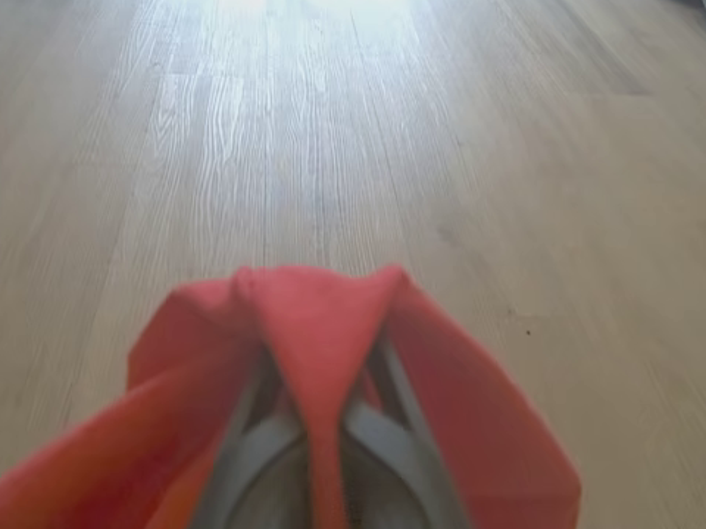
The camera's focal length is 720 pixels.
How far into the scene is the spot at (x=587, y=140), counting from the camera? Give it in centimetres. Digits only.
118.6
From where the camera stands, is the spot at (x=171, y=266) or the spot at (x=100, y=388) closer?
spot at (x=100, y=388)
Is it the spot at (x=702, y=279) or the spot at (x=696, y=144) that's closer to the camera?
spot at (x=702, y=279)
